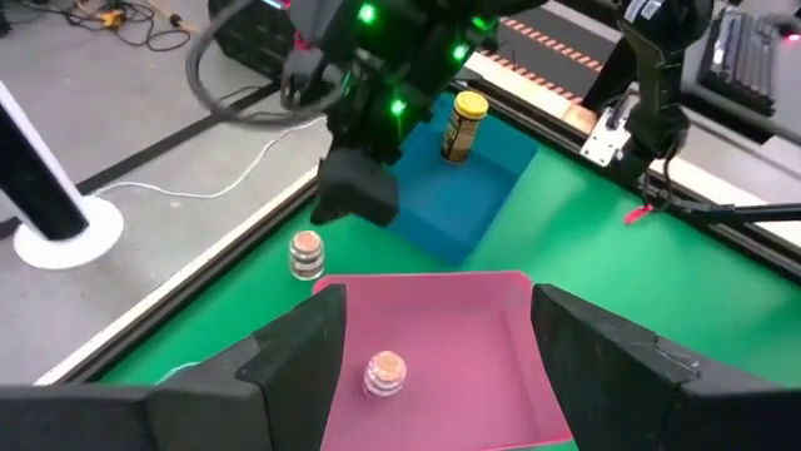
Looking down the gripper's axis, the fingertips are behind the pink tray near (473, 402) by 26.3 centimeters.
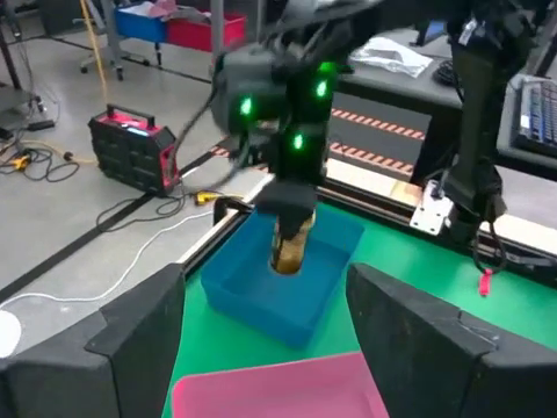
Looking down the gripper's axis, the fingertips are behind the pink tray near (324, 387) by 28.6 centimeters.
